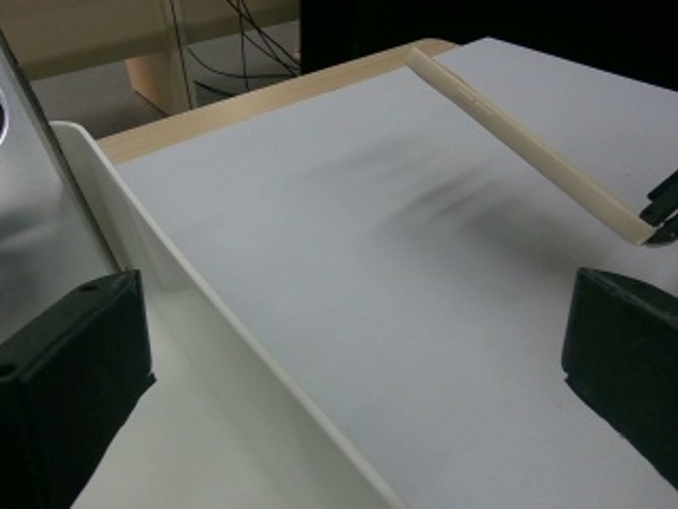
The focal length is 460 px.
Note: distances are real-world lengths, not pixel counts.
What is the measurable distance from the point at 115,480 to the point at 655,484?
0.765ft

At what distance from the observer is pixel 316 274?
0.955 ft

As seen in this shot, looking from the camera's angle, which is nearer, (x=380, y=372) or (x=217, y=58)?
(x=380, y=372)

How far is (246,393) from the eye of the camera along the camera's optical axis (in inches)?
6.51

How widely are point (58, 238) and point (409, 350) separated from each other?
195 millimetres

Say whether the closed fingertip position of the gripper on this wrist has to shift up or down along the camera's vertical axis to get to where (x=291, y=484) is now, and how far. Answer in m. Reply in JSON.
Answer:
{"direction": "down", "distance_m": 0.080}

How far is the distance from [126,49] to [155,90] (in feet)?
1.20

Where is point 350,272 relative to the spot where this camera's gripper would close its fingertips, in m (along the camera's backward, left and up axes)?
(-0.181, -0.002, -0.004)

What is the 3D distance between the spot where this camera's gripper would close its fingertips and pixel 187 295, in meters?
0.08

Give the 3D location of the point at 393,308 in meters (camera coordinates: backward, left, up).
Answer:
(-0.273, -0.031, -0.032)

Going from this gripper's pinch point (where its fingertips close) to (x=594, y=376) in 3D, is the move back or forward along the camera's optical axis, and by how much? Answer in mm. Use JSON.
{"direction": "back", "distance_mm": 24}

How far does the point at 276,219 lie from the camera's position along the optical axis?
33.1 centimetres

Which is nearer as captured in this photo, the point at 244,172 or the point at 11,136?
the point at 11,136

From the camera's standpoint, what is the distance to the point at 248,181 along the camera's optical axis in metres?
0.37

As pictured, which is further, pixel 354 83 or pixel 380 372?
pixel 354 83

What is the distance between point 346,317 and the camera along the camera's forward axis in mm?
267

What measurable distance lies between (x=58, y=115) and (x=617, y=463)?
2.24 m

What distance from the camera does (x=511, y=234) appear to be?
329mm

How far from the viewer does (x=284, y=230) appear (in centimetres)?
32.4

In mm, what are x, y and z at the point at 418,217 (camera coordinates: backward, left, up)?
(-340, -58, 27)

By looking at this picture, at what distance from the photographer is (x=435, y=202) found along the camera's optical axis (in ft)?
1.16

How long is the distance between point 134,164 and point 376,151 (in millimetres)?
209

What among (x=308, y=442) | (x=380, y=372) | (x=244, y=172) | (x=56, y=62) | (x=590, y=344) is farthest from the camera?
(x=56, y=62)

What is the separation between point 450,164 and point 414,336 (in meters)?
0.19

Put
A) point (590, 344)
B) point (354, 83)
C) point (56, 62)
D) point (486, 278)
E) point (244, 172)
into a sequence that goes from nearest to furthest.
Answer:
point (590, 344)
point (486, 278)
point (244, 172)
point (354, 83)
point (56, 62)

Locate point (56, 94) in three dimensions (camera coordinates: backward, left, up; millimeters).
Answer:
(-2041, 1297, 734)

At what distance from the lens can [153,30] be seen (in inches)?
60.00
